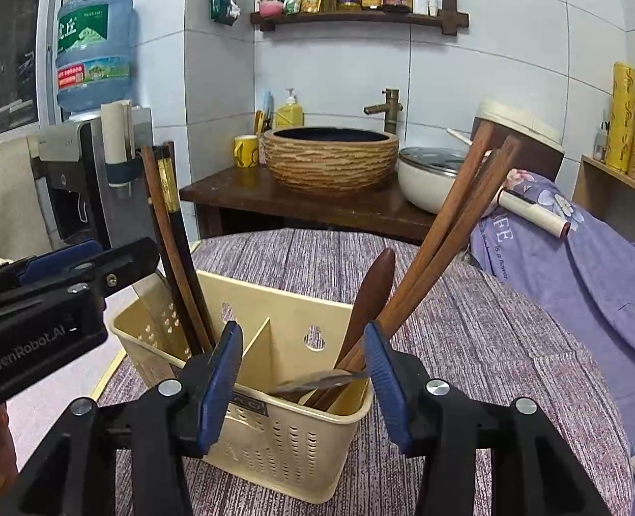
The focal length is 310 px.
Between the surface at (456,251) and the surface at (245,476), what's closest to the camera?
the surface at (456,251)
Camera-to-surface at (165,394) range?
7.3 centimetres
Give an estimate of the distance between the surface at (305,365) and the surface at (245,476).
11.8 centimetres
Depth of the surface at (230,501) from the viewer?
18.5 centimetres
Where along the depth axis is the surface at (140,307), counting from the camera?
16.8 centimetres
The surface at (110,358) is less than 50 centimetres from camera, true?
yes
